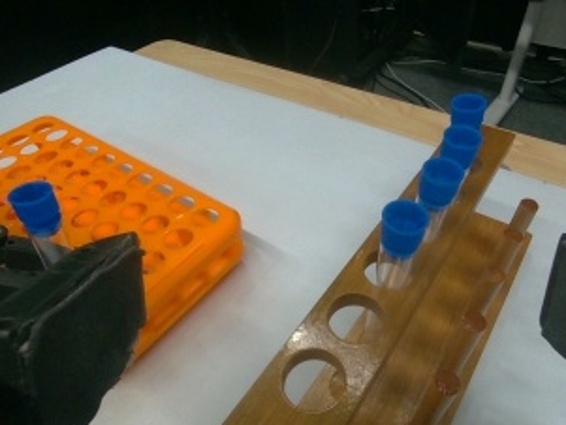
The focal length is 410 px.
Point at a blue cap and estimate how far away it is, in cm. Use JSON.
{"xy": [405, 217], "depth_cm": 14.8}
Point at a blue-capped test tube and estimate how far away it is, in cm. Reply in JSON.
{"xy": [32, 202], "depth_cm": 16.0}
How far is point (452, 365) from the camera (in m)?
0.176
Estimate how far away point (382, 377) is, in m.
0.216
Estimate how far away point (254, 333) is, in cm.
25.5
